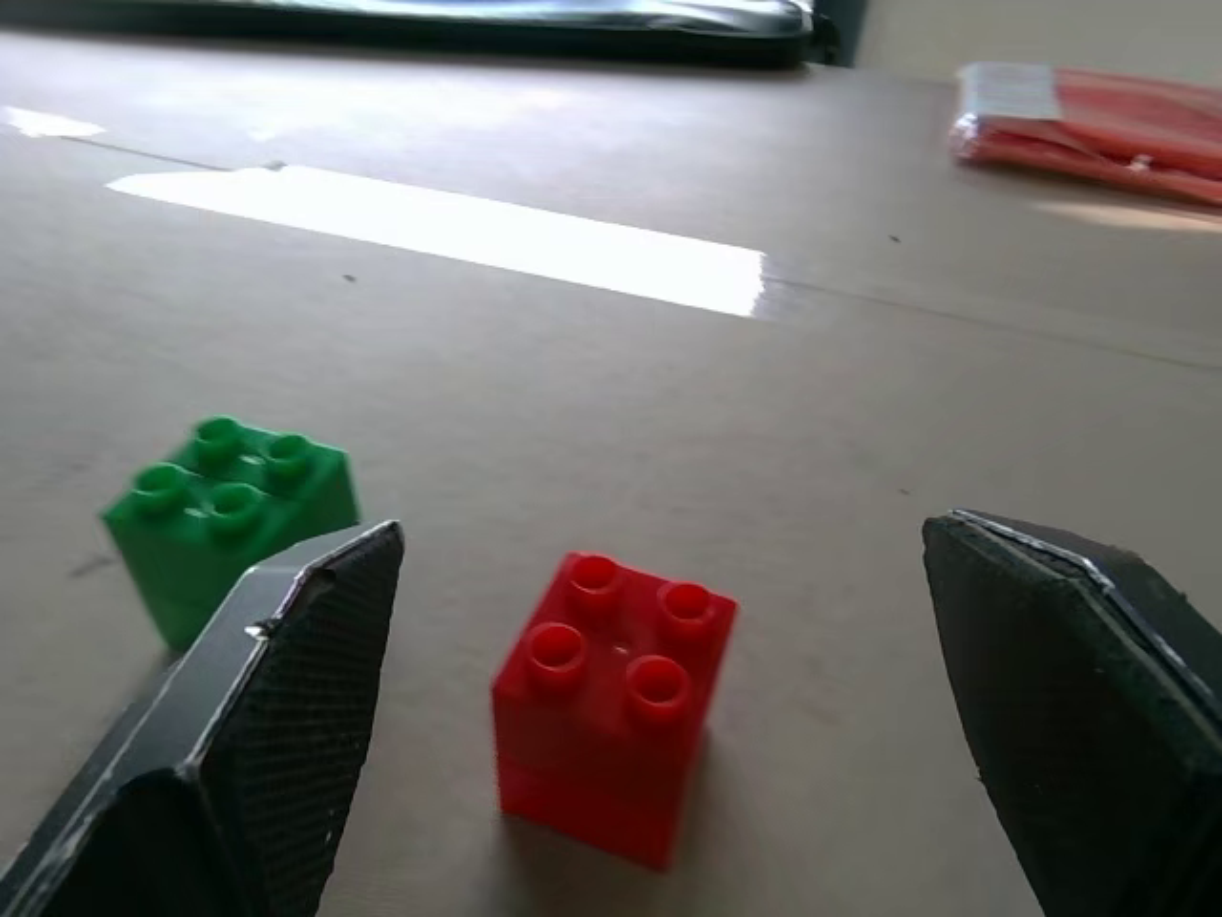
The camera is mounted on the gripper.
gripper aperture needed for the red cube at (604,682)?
About 0.030m across.
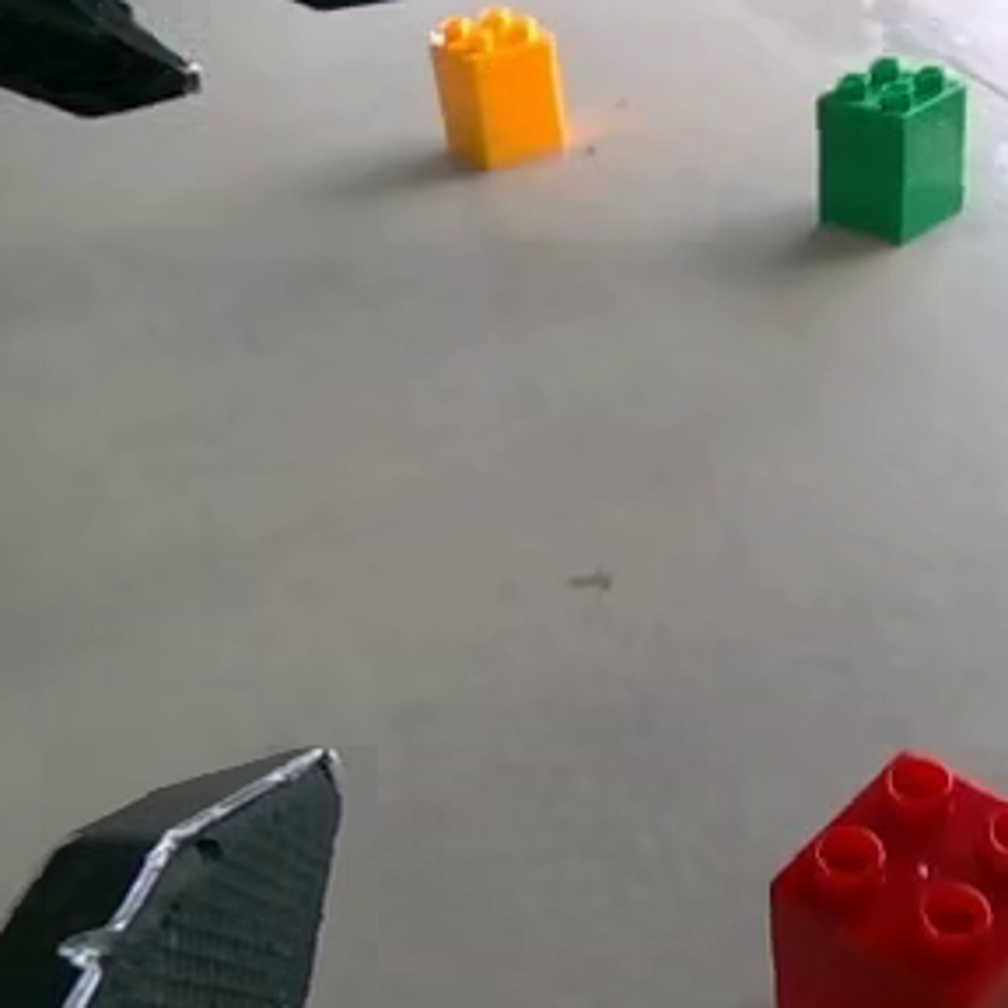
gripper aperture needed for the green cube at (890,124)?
About 0.039m across.
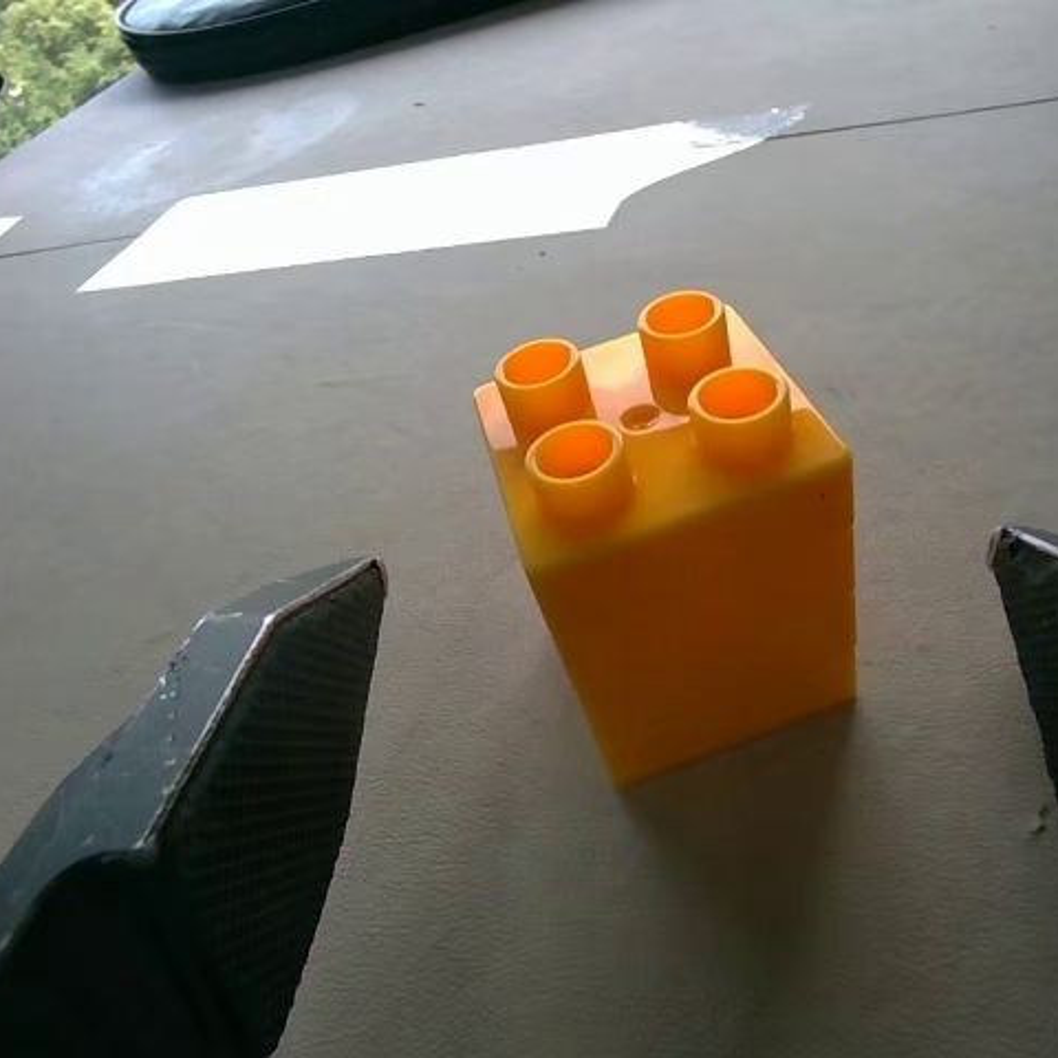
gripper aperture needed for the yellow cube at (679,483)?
About 0.032m across.
